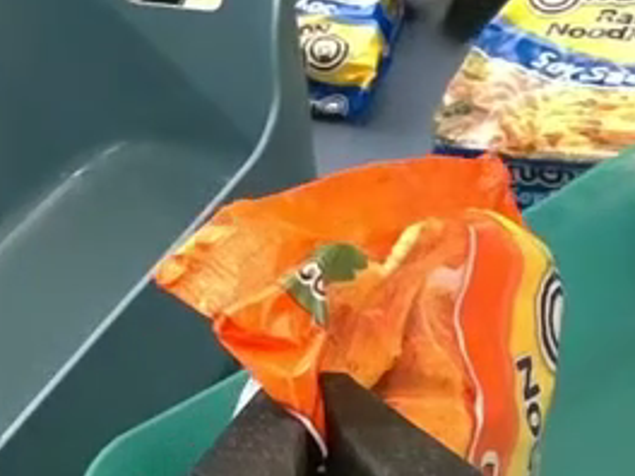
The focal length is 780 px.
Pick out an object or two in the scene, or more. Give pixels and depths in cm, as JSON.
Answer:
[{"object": "orange packet", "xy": [400, 323], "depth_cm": 10.8}]

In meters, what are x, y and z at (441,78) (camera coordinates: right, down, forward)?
(0.054, -0.071, 0.361)

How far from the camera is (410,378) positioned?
107 millimetres

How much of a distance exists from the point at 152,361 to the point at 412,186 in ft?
0.410

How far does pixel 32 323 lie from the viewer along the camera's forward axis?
31.2 centimetres

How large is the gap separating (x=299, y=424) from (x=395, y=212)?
0.040 meters

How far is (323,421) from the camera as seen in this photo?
9.1 centimetres

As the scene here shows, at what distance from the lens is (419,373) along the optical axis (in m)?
0.107

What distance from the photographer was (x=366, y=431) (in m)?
0.085

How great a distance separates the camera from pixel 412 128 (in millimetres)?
344

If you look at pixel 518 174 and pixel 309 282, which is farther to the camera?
pixel 518 174

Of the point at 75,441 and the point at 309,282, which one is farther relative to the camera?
the point at 75,441

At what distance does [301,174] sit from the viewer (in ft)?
0.861

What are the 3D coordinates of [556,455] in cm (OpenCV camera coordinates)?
(6.7, 6.2, 22.7)

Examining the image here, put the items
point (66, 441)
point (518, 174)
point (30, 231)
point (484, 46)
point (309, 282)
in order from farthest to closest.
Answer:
point (30, 231), point (484, 46), point (518, 174), point (66, 441), point (309, 282)

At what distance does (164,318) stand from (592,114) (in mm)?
160

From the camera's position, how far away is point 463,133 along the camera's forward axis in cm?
28.9

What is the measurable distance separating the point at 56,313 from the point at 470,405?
24.0cm
